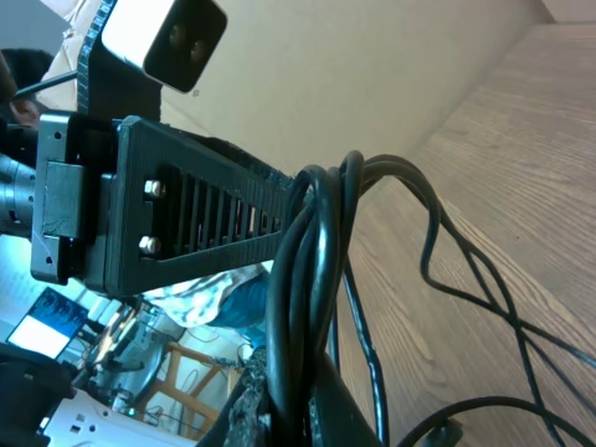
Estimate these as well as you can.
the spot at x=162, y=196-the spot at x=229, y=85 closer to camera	The spot at x=162, y=196
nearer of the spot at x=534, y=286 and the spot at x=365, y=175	The spot at x=365, y=175
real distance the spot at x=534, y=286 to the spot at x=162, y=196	469 mm
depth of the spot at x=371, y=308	689 mm
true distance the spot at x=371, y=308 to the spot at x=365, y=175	609 mm
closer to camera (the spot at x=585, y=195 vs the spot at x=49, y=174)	The spot at x=49, y=174
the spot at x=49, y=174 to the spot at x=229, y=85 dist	720 mm
